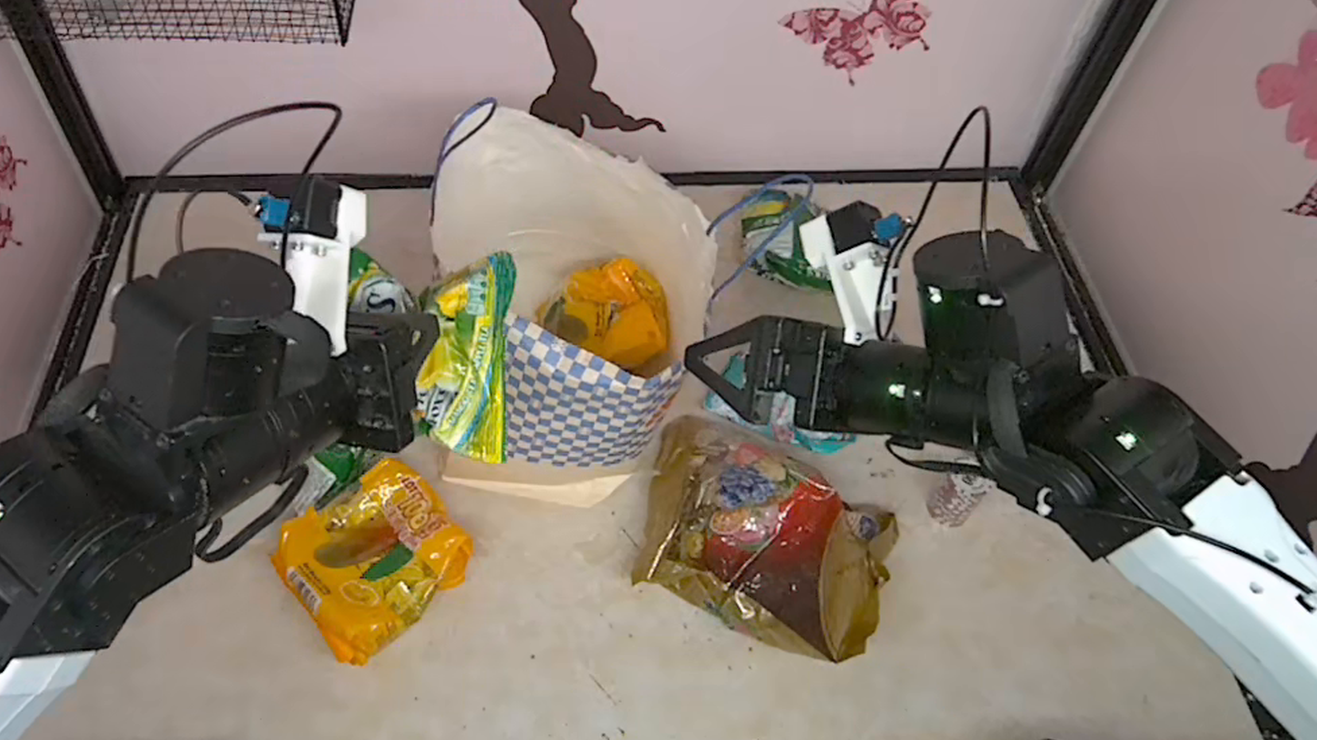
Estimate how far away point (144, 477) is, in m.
0.42
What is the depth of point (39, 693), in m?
0.40
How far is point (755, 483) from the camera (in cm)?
87.4
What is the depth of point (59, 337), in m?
1.16
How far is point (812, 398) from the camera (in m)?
0.58
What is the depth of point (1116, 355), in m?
1.13
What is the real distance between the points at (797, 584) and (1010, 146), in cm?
72.2
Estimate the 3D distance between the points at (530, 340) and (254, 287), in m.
0.39
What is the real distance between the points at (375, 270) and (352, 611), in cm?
34.4
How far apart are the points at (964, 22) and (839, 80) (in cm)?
15.1
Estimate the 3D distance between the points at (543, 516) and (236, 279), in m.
0.60
